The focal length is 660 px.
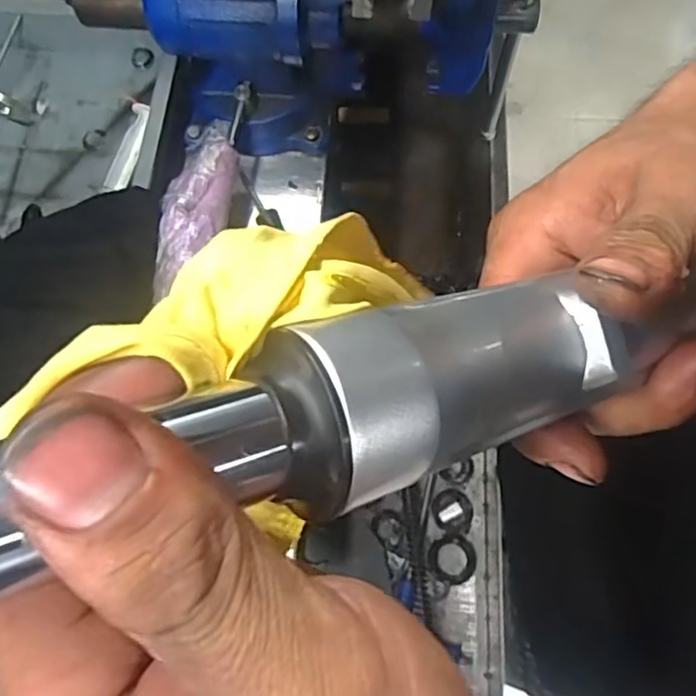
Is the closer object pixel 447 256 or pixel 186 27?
pixel 186 27

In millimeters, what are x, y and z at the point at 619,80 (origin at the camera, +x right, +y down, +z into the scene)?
(859, -849, 1979)

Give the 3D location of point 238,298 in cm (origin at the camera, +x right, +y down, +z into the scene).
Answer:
(-2.4, -1.1, 14.4)

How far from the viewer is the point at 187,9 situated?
0.515m

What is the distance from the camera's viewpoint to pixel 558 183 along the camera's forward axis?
0.692 feet

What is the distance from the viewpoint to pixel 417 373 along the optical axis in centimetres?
14.8

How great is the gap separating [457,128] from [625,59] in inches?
46.88

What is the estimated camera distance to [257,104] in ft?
2.068

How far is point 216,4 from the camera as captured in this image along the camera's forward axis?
0.509 m

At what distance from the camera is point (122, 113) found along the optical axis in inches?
26.37

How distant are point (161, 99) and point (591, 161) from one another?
1.698ft

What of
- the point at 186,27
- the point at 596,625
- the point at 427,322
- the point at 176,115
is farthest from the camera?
the point at 176,115

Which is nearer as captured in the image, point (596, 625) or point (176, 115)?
point (596, 625)

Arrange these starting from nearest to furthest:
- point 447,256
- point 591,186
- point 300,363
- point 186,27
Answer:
point 300,363
point 591,186
point 186,27
point 447,256

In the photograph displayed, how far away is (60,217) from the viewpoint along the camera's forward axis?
58.1 centimetres

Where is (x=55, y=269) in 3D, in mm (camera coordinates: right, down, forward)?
(-245, -68, 550)

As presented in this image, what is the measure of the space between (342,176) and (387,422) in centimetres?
101.6

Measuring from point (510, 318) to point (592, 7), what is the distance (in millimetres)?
2140

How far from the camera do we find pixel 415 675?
0.395 ft

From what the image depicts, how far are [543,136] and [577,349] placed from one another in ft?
5.217

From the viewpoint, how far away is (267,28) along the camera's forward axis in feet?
1.744

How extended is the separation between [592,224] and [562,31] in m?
2.071

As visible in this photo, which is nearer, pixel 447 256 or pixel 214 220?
pixel 214 220
